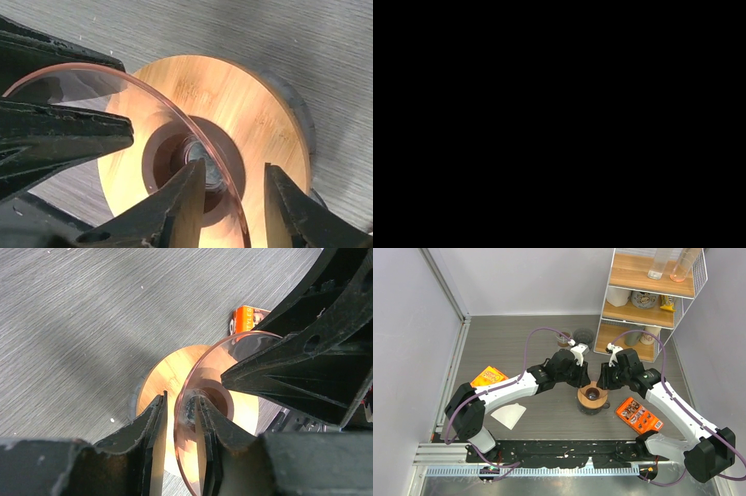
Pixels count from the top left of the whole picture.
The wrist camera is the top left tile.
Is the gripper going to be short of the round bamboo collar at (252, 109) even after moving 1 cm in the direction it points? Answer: Yes
